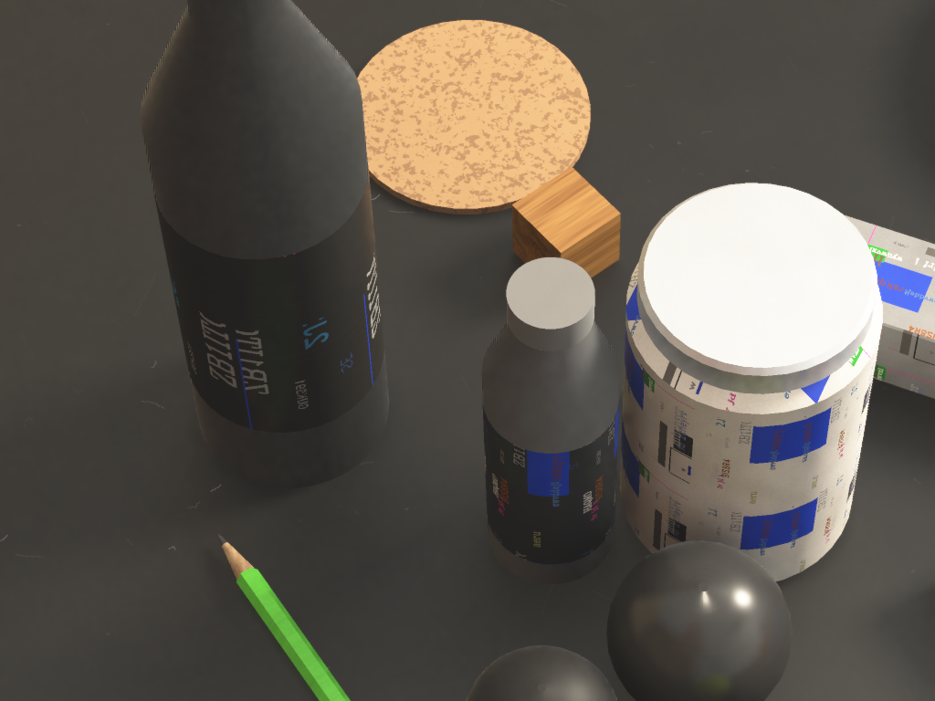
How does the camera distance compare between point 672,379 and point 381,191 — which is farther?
point 381,191

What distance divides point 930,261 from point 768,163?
10.5cm

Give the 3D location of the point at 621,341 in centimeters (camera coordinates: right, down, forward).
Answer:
(6.2, -0.3, 111.0)

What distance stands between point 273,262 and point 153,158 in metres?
0.06

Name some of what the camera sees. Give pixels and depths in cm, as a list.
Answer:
- cube [567, 224]: 110.5 cm
- coaster [471, 116]: 117.3 cm

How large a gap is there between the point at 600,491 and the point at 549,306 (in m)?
0.10

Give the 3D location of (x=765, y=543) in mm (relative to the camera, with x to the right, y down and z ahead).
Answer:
(109, 71, 1012)

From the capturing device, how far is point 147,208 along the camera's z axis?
115.4cm

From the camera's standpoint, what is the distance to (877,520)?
1.06 meters

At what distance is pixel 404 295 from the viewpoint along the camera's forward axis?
44.31 inches

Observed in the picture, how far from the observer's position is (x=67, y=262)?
3.739 ft

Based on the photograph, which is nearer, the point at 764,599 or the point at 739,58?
the point at 764,599

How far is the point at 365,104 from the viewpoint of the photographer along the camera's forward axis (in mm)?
1178

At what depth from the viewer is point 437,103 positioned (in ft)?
3.86

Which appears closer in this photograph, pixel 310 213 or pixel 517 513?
pixel 310 213

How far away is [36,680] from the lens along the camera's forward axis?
103.0cm

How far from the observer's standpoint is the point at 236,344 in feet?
3.27

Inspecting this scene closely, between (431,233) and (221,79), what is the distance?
0.839 feet
